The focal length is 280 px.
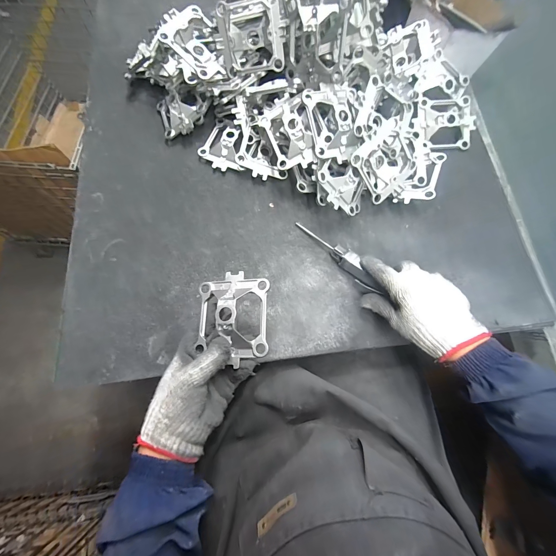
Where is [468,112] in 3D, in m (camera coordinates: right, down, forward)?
(0.354, -0.308, 0.524)

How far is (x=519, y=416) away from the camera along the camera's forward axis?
0.284m

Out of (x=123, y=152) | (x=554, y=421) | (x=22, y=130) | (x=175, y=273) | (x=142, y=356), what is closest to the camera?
(x=554, y=421)

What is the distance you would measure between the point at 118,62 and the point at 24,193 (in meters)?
0.491

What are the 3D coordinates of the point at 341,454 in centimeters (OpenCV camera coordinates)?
(8.0, 22.5, 35.9)

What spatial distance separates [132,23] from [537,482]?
1.009m

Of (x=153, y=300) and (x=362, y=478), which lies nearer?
(x=362, y=478)

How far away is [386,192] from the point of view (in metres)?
0.485

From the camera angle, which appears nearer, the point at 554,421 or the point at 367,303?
the point at 554,421

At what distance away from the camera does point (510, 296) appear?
0.465 metres

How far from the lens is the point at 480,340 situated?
1.081 feet

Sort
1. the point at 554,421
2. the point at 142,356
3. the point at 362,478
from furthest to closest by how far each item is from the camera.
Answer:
1. the point at 142,356
2. the point at 362,478
3. the point at 554,421

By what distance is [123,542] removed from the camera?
260mm

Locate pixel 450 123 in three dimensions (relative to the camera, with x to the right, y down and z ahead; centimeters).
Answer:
(31.5, -28.2, 51.4)

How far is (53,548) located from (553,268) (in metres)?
1.048

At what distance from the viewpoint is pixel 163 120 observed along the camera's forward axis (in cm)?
54.5

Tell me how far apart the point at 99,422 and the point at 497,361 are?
1.270 meters

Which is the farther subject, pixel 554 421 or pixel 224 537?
pixel 224 537

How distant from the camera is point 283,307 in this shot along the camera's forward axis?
460 millimetres

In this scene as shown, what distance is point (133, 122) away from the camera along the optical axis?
551mm

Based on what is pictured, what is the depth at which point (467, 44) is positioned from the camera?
1.718 feet

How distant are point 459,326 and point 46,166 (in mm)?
901

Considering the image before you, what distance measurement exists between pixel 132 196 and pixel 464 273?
59.4 cm
